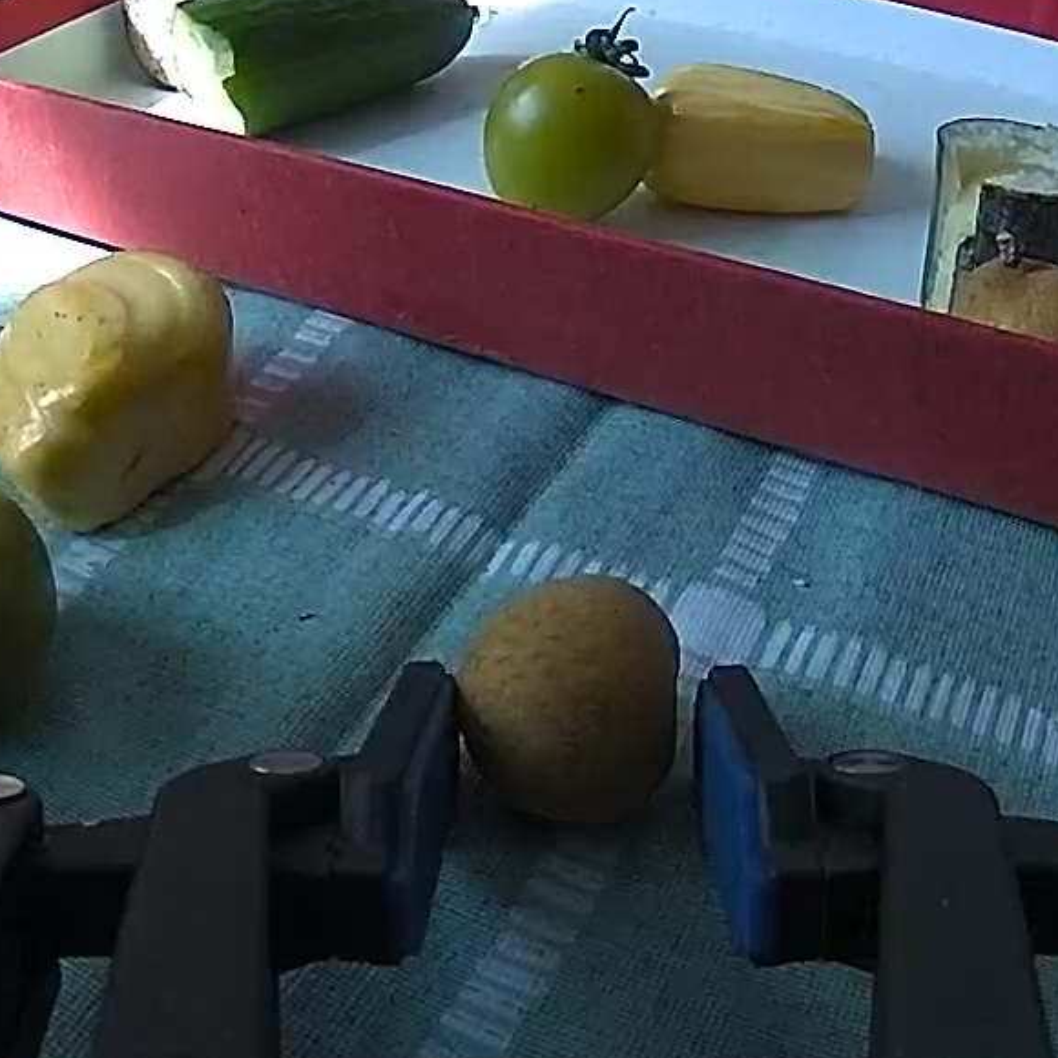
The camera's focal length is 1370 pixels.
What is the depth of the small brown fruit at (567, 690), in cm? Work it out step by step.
Actual size ~ 3.0 cm
Opposite edges: (567, 577), (567, 827)
Size in the image = 827 - 577 = 250 px
Distance = focal length * actual size / size in the image = 1370 * 3.0 / 250 = 16.4 cm
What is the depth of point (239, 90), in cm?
28.8
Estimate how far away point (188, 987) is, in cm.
6.6
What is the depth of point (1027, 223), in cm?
23.0
